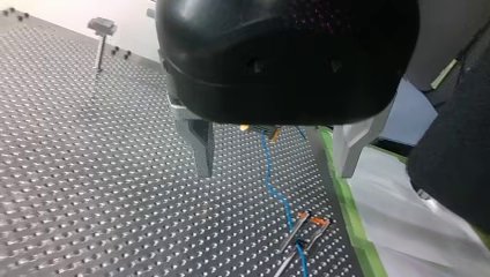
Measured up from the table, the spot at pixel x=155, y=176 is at 0.0 inches.
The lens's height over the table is 14.5 inches.
